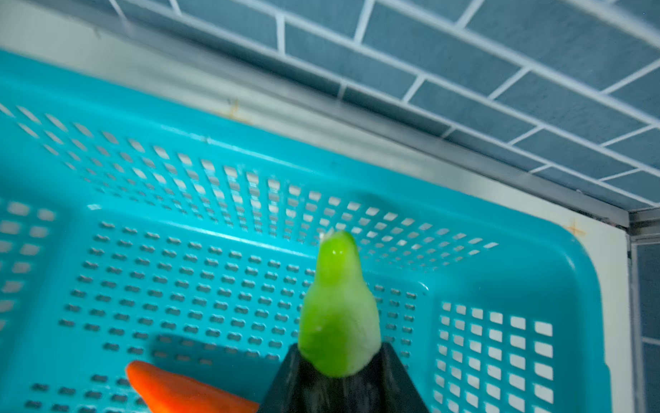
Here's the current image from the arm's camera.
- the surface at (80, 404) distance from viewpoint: 6 in
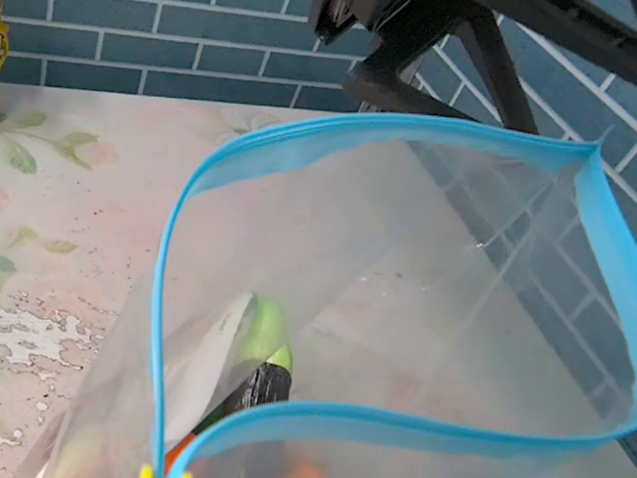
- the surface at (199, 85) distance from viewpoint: 32 in
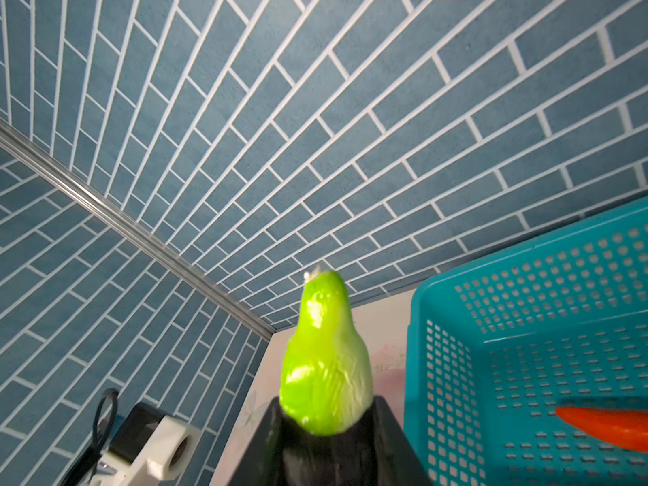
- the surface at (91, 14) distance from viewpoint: 16 in
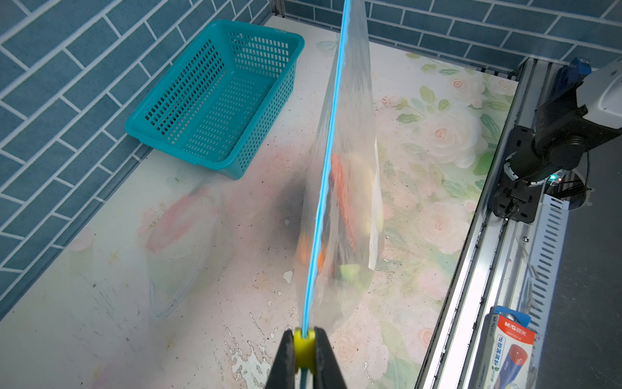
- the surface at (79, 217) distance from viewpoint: 19 in
